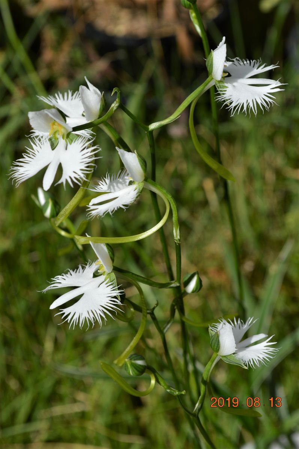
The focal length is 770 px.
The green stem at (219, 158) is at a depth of 0.282 m.
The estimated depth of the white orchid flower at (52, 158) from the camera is 0.250 m.
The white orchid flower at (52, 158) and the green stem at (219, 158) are 0.066 m apart.
